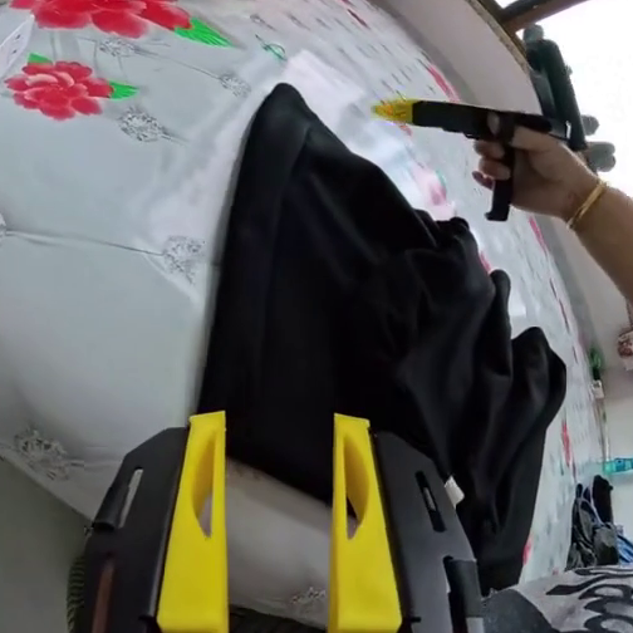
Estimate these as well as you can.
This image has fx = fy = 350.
Depth reading at pixel x=364, y=589?

5.7 cm

How far is pixel x=364, y=589 away from pixel x=511, y=352?

37.4 cm

What's the distance from my viewpoint to pixel x=384, y=609?

5.2 cm

Is it the case that pixel x=447, y=519 lies farther from the camera than pixel x=511, y=352?

no

